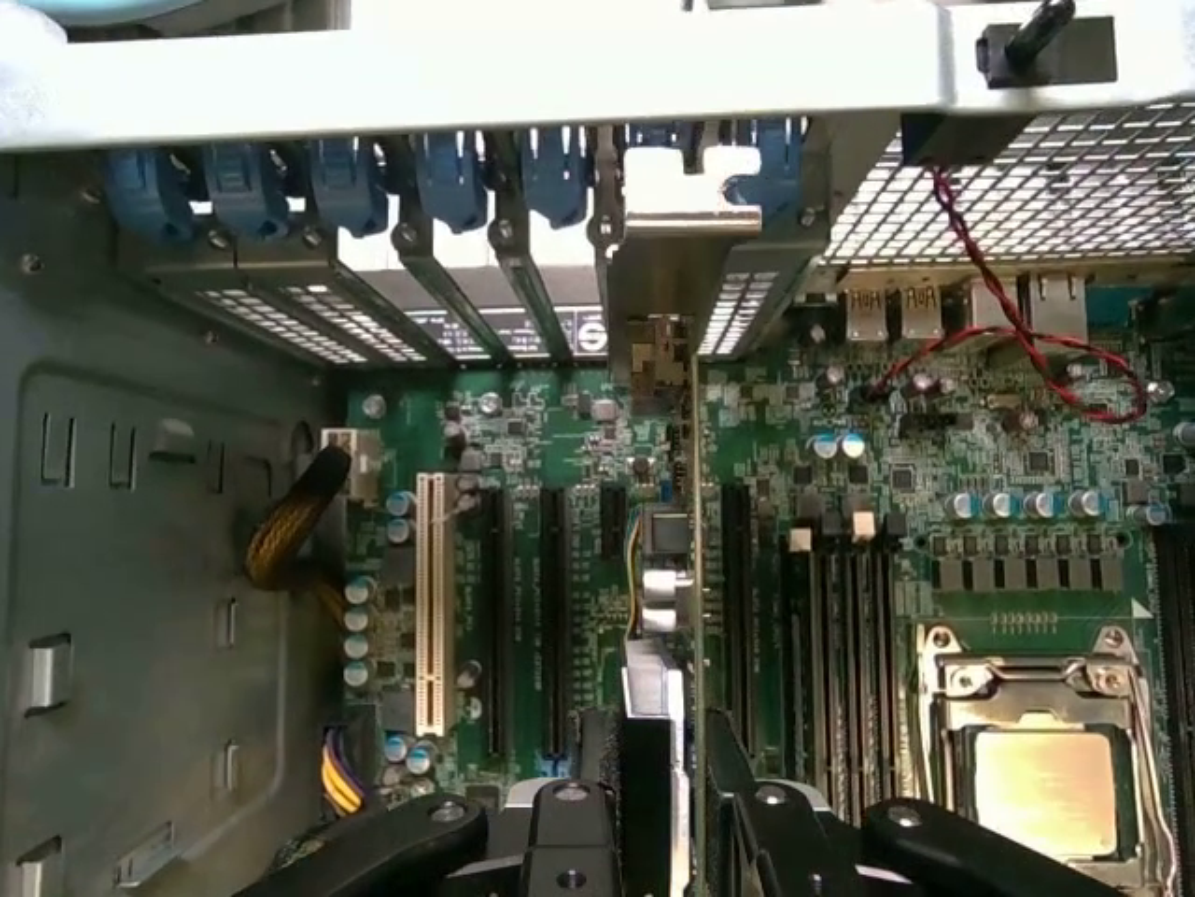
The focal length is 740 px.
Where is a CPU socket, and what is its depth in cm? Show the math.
Pixel: (1035, 746)
Opposite edges: (919, 760), (1156, 760)
Apparent size = 1156 − 919 = 237 px
Real size ≈ 7.4 cm
Distance = focal length × real size ÷ apparent size = 740 × 7.4 ÷ 237 = 23.1 cm
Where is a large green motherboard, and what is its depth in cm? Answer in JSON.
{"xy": [953, 527], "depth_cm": 24.7}
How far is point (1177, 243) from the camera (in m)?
0.206
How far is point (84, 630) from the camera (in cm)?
14.7
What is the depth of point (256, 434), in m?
0.216
